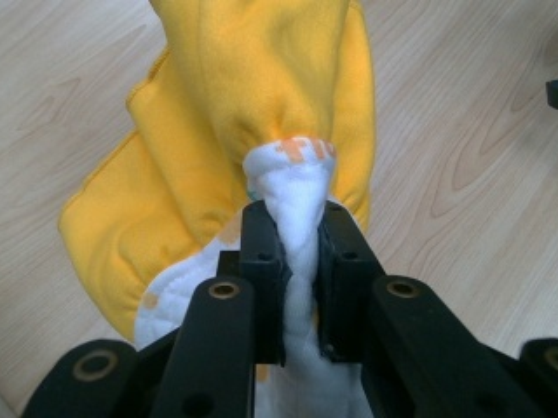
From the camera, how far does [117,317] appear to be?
0.525 feet

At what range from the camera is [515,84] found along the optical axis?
0.319 meters

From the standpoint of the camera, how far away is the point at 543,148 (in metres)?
0.301

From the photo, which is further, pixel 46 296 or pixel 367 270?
pixel 46 296

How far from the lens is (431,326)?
0.207ft

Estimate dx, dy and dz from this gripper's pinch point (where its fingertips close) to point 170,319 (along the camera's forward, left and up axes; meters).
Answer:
(0.010, 0.038, -0.029)

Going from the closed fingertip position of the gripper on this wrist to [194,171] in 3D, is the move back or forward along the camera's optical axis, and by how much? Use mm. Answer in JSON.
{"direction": "forward", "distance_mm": 31}

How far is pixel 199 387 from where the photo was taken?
1.97 inches

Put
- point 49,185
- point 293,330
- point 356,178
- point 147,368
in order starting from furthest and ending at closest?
point 49,185
point 356,178
point 293,330
point 147,368

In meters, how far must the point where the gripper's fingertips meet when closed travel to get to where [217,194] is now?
0.037

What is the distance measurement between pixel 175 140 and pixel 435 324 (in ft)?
0.387

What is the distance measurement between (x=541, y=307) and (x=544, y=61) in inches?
8.10

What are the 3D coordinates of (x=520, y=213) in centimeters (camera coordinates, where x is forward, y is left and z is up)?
(28.2, -17.2, -0.3)

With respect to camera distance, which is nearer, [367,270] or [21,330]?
[367,270]

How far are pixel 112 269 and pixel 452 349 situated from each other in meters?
0.139

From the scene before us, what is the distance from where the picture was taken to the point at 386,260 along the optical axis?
26.2cm

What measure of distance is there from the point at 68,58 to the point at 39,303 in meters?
0.195

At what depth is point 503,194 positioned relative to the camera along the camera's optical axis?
28.6cm

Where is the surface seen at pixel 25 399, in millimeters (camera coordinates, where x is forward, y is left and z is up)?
(215, 152, -115)

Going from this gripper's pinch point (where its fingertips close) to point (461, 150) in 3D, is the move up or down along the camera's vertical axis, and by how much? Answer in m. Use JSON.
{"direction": "up", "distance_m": 0.052}

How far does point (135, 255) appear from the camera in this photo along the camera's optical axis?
15.3cm

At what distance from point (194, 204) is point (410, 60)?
25.7 cm

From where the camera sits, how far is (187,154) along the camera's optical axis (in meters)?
0.147

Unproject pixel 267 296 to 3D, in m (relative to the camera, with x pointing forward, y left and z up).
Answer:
(0.079, 0.003, -0.018)

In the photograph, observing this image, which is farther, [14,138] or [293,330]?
[14,138]

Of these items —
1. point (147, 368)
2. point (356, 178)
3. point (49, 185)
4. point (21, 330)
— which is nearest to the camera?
point (147, 368)

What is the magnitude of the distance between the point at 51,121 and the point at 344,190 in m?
0.247
